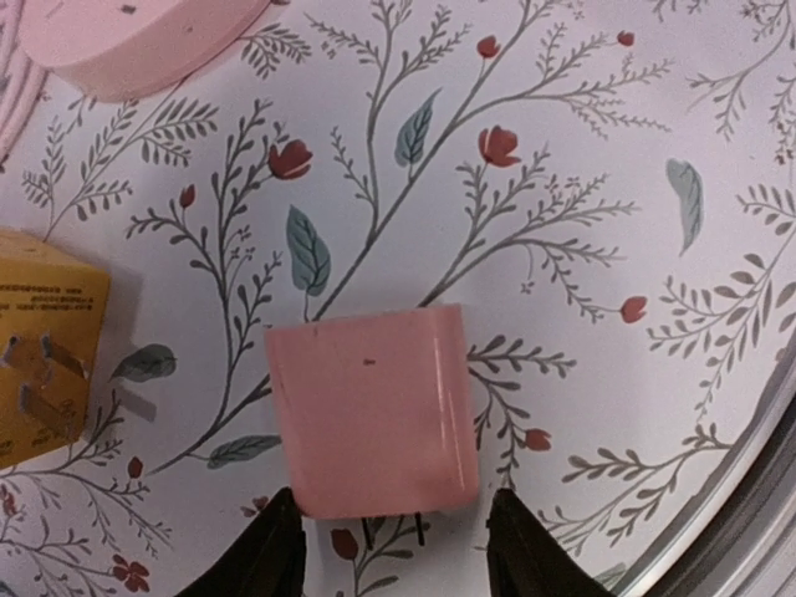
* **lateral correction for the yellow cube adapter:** left
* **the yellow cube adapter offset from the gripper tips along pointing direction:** 0.8 centimetres
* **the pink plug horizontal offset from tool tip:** left by 0.5 centimetres
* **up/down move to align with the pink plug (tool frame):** up by 3.3 centimetres
